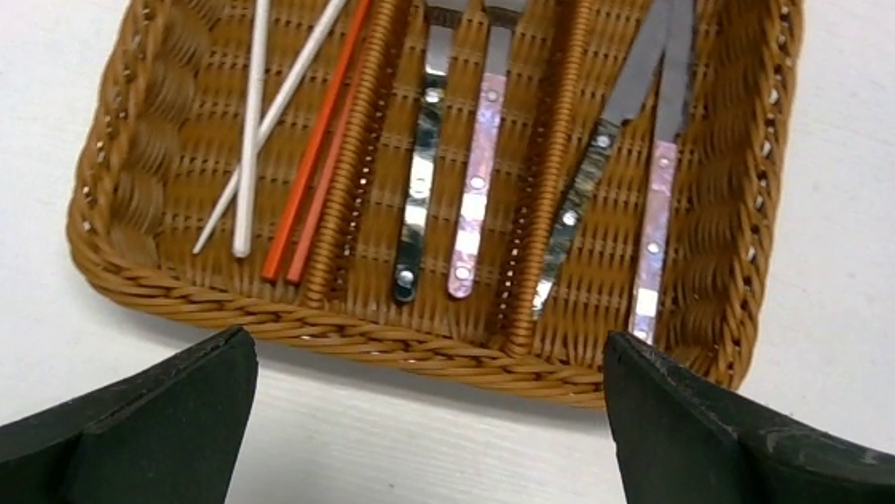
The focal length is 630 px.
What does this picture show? It shows a divided wicker basket of chopstick-like sticks and metal utensils, seen from above with a black gripper at the bottom of the view.
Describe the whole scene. A brown woven basket with three compartments sits on a white surface. The left compartment holds two white sticks and two red-orange sticks that look like chopsticks, while the middle and right ones each hold a dark-handled and a pink-handled utensil, with knife-like blades visible on the right. Two black gripper fingers reach in from the bottom corners.
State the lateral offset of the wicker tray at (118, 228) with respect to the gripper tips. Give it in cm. left 13.3
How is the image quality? The scene is brightly lit and clear enough to make out, though fine details look a little soft.
